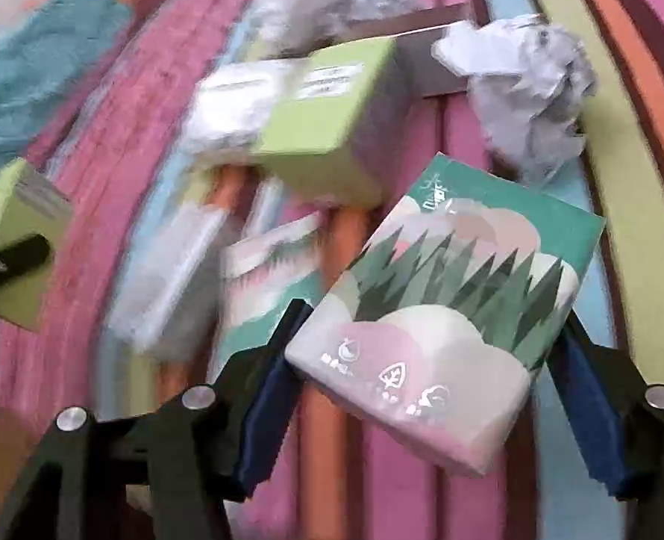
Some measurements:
[request] Guess how far the spot at (250, 26) is from the lens. I need it in cm. Just the number.
[reply] 43.7
[request] What's the distance from my viewpoint to the spot at (80, 259)? I need it in cm. Just the number.
[reply] 35.5
[request] Is the spot at (346, 212) nearer to the camera than the spot at (614, 151), or the other way round?
[reply] spot at (614, 151)
[request] Range to the spot at (346, 299)? I need it in cm. Just the number.
[reply] 10.4
[request] Depth estimate for the spot at (336, 182), please. I need it in cm. Just the number.
[reply] 22.6
[request] Depth to the spot at (379, 60), please. I need it in cm. Just the number.
[reply] 21.9
